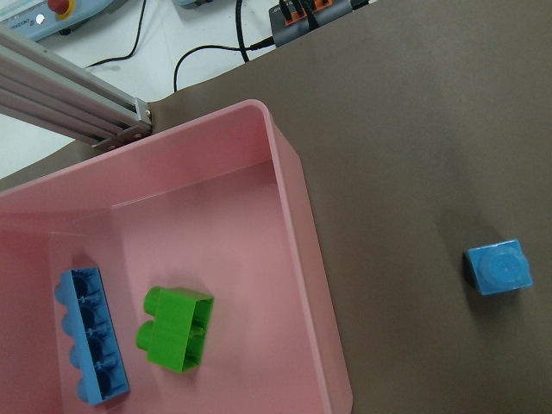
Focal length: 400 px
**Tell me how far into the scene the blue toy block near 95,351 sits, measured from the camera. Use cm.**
38.1

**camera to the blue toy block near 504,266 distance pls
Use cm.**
24.6

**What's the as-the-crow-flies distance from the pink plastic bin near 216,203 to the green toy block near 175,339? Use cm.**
12.7

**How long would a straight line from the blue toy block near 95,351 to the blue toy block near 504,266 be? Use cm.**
35.7

